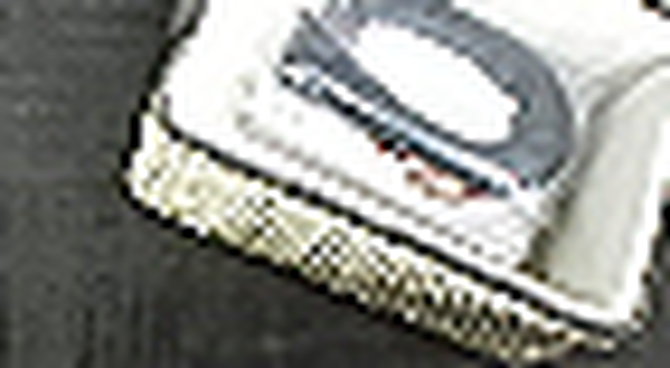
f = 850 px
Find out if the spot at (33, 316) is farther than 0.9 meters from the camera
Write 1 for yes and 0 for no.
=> 0
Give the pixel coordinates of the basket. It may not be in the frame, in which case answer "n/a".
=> (429, 99)
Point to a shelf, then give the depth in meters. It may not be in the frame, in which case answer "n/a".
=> n/a
